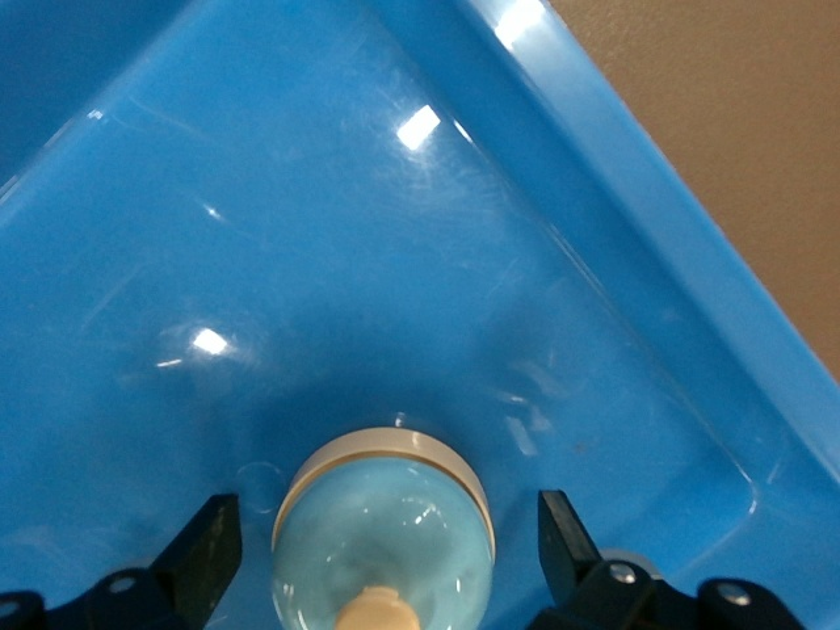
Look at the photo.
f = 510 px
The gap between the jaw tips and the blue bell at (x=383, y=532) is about 4.4 cm.
